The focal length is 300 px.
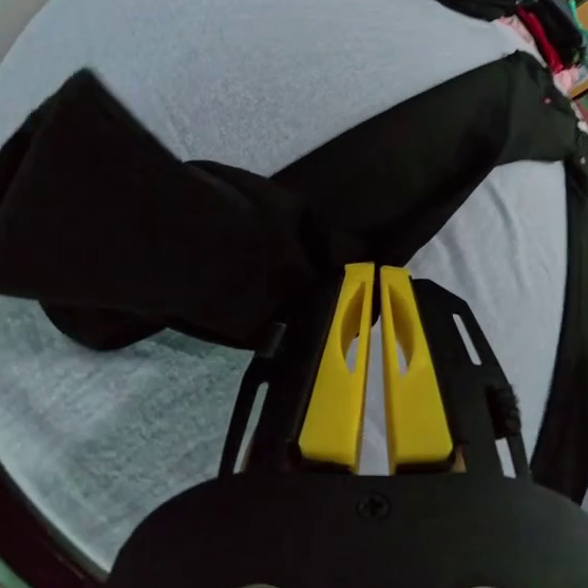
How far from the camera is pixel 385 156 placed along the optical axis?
7.25 inches

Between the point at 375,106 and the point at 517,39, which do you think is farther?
the point at 517,39

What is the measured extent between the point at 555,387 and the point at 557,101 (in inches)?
23.27

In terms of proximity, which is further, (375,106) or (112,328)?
(375,106)

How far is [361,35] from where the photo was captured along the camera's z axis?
0.703 ft

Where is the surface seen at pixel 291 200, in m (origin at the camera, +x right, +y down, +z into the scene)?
(-0.002, -0.050, 0.156)

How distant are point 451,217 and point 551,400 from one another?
0.198m

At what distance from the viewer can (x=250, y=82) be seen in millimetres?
165

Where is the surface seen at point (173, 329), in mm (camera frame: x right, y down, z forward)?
(-53, 16, 128)

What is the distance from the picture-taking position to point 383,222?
0.179m

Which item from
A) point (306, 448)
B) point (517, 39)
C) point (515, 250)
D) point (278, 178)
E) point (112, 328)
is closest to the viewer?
point (306, 448)

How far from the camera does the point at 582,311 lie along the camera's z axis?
237mm

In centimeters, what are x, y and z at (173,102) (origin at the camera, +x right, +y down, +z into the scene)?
(-7.6, -10.7, 14.8)

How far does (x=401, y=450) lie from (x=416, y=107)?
259 mm

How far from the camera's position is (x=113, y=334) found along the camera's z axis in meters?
0.117

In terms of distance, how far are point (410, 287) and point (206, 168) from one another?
0.115 meters

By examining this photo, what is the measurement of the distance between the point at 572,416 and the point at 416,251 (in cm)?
25.8

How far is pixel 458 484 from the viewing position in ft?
0.147

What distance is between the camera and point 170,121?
0.478 feet

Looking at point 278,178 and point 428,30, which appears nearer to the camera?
point 278,178

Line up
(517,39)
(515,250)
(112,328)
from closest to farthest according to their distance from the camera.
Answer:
(112,328), (515,250), (517,39)

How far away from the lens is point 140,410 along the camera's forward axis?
0.384 feet

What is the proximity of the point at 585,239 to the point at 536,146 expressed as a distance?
0.154 metres
